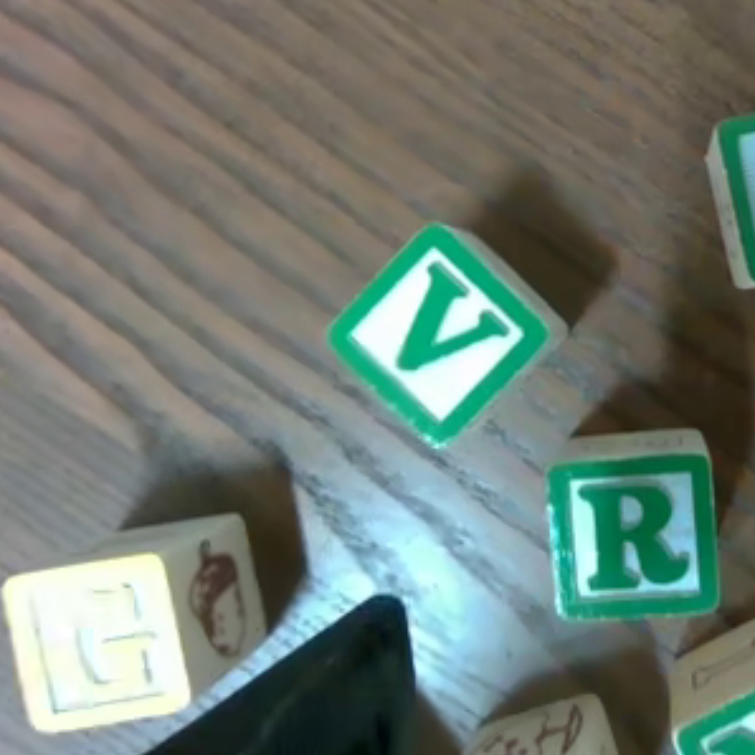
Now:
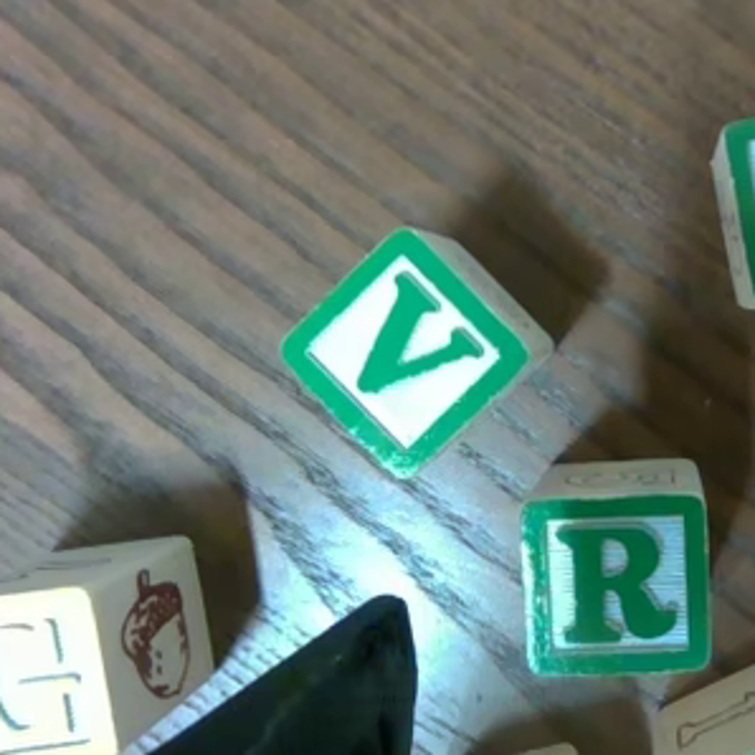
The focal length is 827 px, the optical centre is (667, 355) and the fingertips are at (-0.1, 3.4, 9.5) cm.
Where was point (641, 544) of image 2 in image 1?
[654, 500]
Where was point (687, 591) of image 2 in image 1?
[697, 541]
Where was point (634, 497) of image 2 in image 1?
[646, 458]
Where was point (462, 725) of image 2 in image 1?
[494, 680]
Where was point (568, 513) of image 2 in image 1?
[588, 473]
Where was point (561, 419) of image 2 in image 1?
[577, 396]
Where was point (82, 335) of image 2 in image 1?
[139, 334]
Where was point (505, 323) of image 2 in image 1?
[526, 305]
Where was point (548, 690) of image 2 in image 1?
[572, 644]
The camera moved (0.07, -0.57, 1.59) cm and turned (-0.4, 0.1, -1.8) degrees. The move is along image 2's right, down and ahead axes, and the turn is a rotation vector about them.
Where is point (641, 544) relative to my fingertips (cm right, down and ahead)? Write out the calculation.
Same point in image 1: (654, 500)
Lens distortion: small
With the camera's turn undone = (654, 500) rotated by (0.4, -0.1, 1.8) degrees = (648, 494)
Disparity in y = 494 - 544 = -50 px
Pixels from centre = 494 - 355 = 139 px
Depth = (focal length × move down - pixels from centre × move ahead) / disparity = (827 × (-0.57) - 139 × 1.59) / (-50) = (-471.39 - 221.01) / (-50) = -692.4 / (-50) = 13.8 cm
Right of the camera = (x - centre x) × depth / focal length = (641 - 667) × 13.8 / 827 = -0.4 cm
Down from the camera = (y - centre y) × depth / focal length = (544 - 355) × 13.8 / 827 = 3.2 cm
From the fingertips = (right, down, depth) - fingertips = (-0.4, 3.2, 13.8) - (-0.1, 3.4, 9.5) = (-0.3, -0.2, 4.3) cm
Between the fingers? no
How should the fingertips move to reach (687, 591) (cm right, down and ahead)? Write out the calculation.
Same point in image 1: (697, 541)
Lens distortion: small
With the camera's turn undone = (697, 541) rotated by (0.4, -0.1, 1.8) degrees = (690, 536)
Disparity in y = 536 - 591 = -55 px
Pixels from centre = 536 - 355 = 181 px
Depth = (focal length × move down - pixels from centre × move ahead) / disparity = (827 × (-0.57) - 181 × 1.59) / (-55) = (-471.39 - 287.79) / (-55) = -759.18 / (-55) = 13.8 cm
Right of the camera = (x - centre x) × depth / focal length = (687 - 667) × 13.8 / 827 = 0.3 cm
Down from the camera = (y - centre y) × depth / focal length = (591 - 355) × 13.8 / 827 = 3.9 cm
From the fingertips = (right, down, depth) - fingertips = (0.3, 3.9, 13.8) - (-0.1, 3.4, 9.5) = (0.4, 0.5, 4.3) cm
Between the fingers? no
